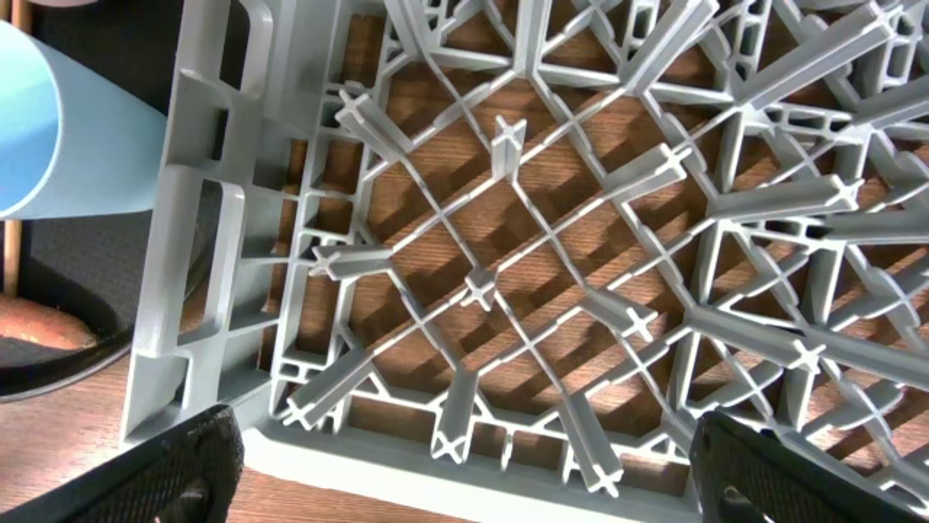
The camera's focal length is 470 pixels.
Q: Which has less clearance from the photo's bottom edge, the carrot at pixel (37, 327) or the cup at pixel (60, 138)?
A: the carrot
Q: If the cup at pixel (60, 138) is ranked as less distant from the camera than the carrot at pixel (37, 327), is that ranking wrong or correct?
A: correct
